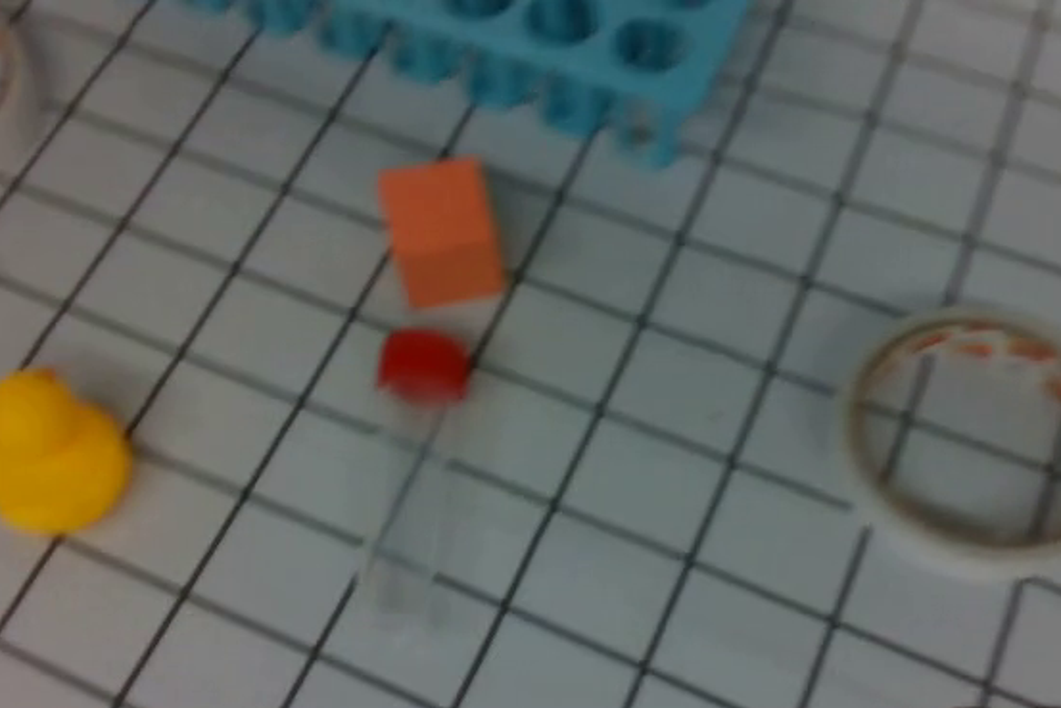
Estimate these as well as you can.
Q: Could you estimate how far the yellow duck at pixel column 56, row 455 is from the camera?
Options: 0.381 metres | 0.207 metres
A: 0.381 metres
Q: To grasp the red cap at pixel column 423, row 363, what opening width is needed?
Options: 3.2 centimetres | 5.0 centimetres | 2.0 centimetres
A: 3.2 centimetres
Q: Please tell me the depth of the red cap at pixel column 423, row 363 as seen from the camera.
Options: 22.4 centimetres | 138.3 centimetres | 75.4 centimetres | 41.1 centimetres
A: 41.1 centimetres
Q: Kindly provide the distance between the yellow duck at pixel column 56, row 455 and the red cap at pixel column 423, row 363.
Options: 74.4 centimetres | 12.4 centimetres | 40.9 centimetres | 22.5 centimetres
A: 12.4 centimetres
